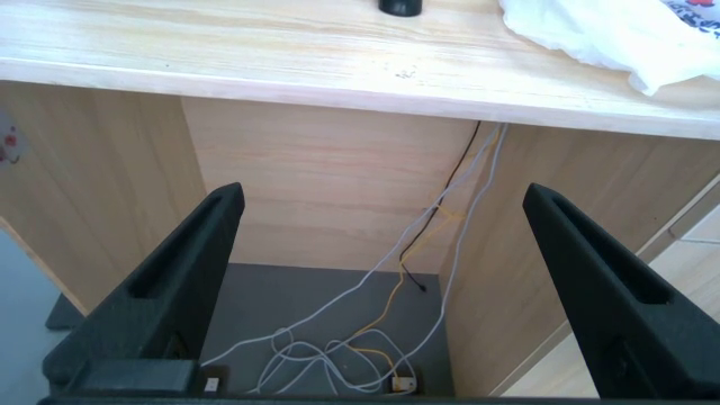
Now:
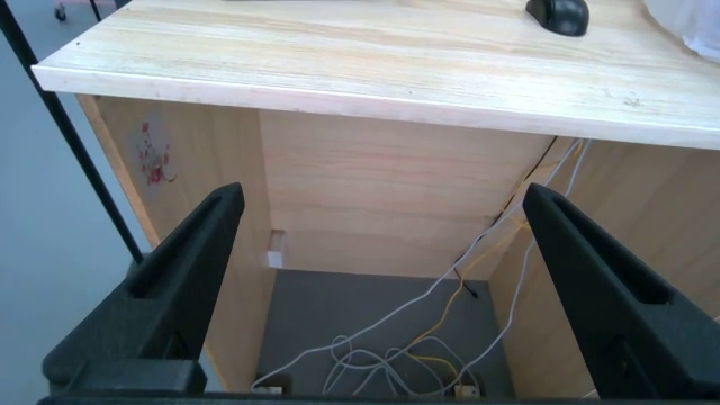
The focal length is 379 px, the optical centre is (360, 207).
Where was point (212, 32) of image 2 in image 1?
out of view
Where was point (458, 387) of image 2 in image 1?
[394, 379]
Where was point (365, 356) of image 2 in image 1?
[304, 348]
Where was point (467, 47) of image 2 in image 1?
[267, 24]
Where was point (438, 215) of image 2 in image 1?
[376, 207]
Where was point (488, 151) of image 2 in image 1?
[415, 142]
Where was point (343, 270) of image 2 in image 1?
[292, 263]
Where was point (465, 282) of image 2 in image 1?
[411, 276]
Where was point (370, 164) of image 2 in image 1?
[300, 156]
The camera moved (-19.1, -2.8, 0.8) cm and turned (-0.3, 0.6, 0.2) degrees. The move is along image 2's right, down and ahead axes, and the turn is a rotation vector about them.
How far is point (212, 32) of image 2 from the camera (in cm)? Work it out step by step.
Match in image 1: out of view, so can't triangulate
Depth ~ 30.7 cm
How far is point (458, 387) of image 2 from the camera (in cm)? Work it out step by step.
Match in image 1: (394, 379)
Lens distortion: small
With the camera's turn undone = (394, 379) rotated by (0.3, -0.6, -0.2) degrees = (391, 376)
Shift in x = 391 - 458 = -67 px
Pixels from centre = 391 - 360 = 31 px
Depth = (focal length * move right - pixels from centre * move ahead) / shift = (379 * (-19.1) - 31 * 0.8) / (-67) = (-7238.9 - 24.8) / (-67) = -7263.7 / (-67) = 108.4 cm
